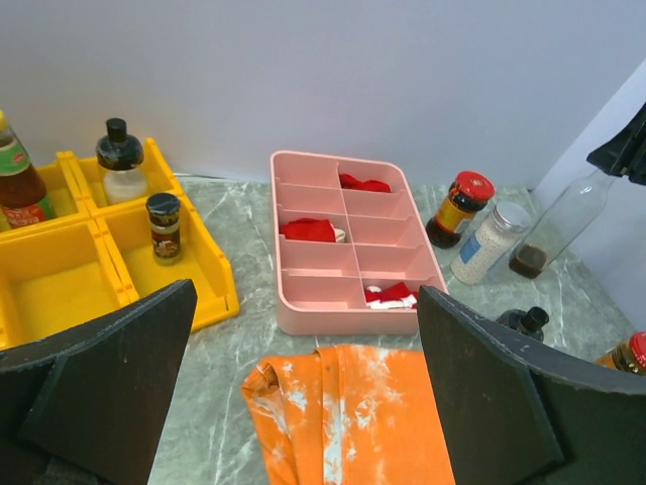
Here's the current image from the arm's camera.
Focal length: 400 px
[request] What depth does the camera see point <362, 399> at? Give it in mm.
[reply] 472 millimetres
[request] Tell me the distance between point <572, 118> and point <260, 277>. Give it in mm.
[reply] 702 millimetres
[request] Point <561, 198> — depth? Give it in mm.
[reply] 623 millimetres
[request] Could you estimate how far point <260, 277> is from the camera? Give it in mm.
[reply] 591 millimetres
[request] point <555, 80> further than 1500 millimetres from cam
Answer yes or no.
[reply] No
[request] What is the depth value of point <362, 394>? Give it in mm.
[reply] 476 millimetres
